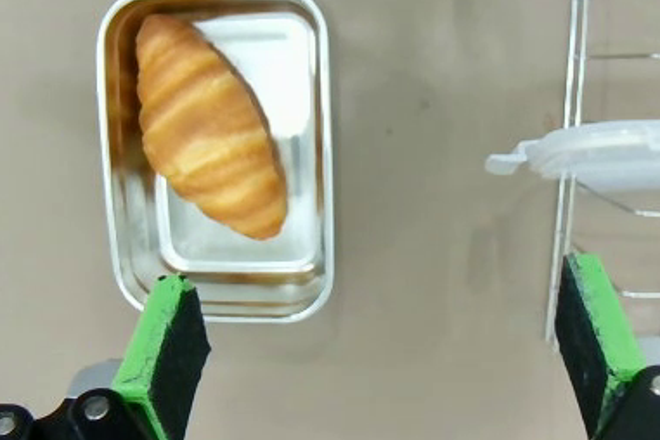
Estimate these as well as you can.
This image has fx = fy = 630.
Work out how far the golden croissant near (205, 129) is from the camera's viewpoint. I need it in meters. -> About 0.335 meters
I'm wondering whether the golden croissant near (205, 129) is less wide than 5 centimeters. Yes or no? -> No
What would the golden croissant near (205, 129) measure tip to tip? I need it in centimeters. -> About 13.2 centimeters
